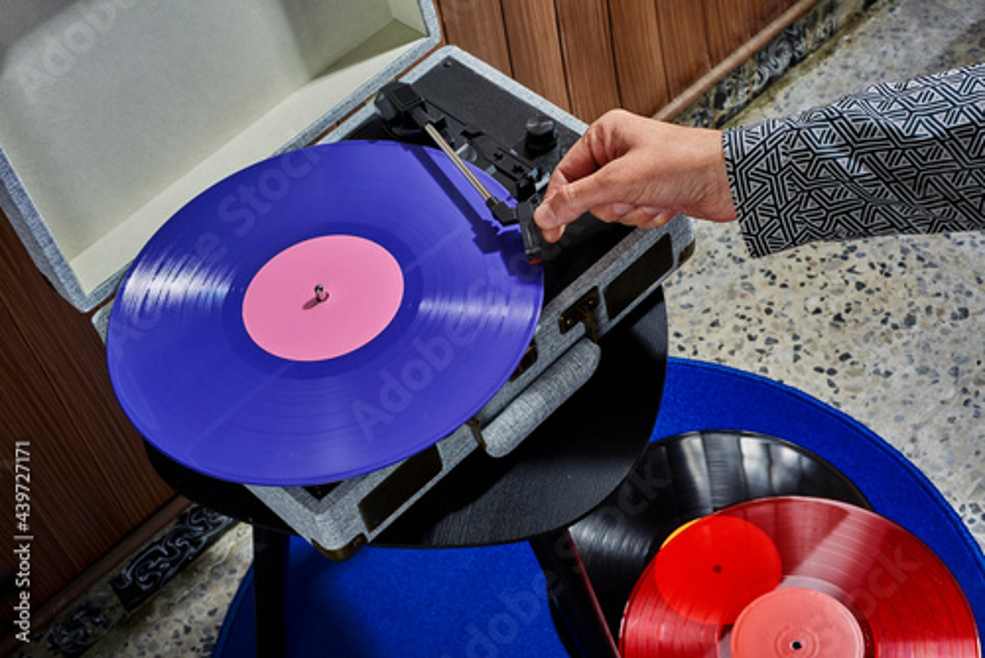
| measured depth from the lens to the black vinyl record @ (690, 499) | 1.52 m. |
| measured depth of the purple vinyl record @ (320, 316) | 1.16 m. |
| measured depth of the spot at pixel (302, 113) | 1.36 m. |
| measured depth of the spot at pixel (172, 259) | 1.20 m. |
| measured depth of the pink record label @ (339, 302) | 1.17 m. |
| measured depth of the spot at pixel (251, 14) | 1.32 m. |
